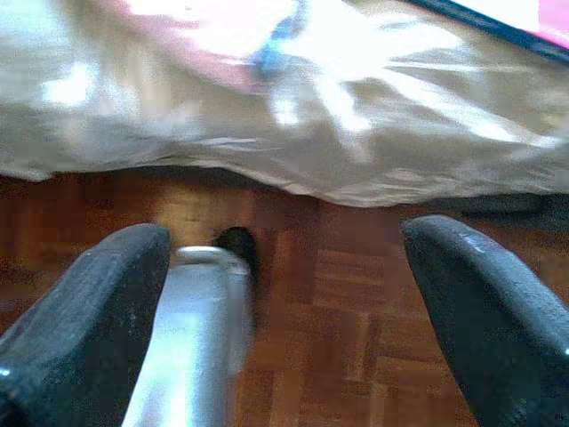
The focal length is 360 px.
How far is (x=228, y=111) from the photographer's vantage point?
28.7 centimetres

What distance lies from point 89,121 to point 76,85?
3.7 centimetres

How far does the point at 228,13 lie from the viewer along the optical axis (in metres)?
0.220

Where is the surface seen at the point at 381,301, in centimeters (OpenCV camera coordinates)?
(18.4, 17.2, 68.7)

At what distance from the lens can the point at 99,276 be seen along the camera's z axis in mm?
67

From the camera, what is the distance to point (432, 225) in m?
0.090

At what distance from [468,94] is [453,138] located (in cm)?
4.2

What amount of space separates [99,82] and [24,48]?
1.85 inches

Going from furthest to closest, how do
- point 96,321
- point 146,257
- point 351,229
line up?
point 351,229 → point 146,257 → point 96,321

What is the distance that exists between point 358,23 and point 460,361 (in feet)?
0.720

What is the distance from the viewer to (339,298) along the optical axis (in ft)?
2.259

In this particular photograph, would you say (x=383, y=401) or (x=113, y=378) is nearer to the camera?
(x=113, y=378)

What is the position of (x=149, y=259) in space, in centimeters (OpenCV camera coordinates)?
(-3.2, 1.1, 8.5)

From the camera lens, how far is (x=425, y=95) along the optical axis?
0.269m

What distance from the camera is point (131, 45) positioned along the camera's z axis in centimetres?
24.5

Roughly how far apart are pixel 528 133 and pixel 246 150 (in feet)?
0.789

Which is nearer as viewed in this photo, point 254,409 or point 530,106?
point 530,106

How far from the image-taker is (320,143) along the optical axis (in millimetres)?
322

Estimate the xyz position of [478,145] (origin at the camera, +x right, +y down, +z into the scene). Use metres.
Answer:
(0.168, -0.057, 0.310)

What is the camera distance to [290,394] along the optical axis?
0.701 metres

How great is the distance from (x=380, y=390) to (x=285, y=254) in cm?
32.5

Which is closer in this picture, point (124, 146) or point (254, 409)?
point (124, 146)

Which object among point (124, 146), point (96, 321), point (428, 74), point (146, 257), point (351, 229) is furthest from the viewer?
point (351, 229)
